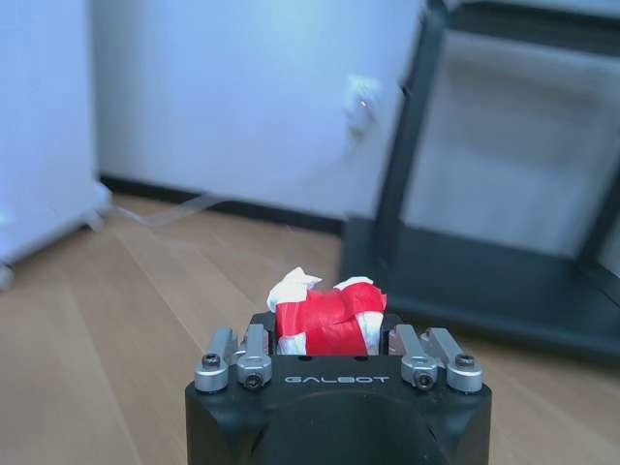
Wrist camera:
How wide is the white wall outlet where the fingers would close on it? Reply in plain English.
The white wall outlet has a width of 85 mm.
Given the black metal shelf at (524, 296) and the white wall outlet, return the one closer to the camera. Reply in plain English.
Checking the black metal shelf at (524, 296) against the white wall outlet, the one with less depth is the black metal shelf.
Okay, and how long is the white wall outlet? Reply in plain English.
The longest measurement of the white wall outlet is around 137 mm.
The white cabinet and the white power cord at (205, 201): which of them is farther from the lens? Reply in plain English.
Of the white cabinet and the white power cord at (205, 201), the one sitting further away is the white power cord.
